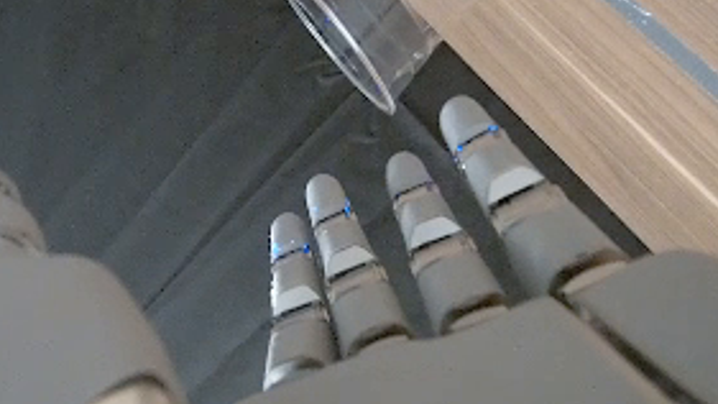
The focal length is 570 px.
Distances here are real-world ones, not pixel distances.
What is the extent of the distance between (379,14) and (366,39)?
0.011 meters

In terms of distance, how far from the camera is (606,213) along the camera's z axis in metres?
0.565

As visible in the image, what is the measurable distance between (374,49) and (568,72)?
223 millimetres

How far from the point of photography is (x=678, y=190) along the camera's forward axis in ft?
1.355

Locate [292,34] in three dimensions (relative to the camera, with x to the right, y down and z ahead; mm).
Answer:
(-78, -171, 627)

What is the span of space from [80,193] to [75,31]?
194 millimetres

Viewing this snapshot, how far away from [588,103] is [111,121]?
1.685 ft

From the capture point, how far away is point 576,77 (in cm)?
41.7

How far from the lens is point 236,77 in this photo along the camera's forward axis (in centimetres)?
62.9

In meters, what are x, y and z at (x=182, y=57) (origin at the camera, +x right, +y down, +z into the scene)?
(-0.211, -0.156, 0.646)

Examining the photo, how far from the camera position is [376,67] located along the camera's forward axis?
0.250m

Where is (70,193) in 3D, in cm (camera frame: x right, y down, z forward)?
(-35.4, -1.0, 65.1)

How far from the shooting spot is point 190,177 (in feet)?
2.043

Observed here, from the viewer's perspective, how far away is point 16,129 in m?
0.679

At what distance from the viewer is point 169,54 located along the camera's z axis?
0.650m

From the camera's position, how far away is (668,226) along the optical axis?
47.5 centimetres
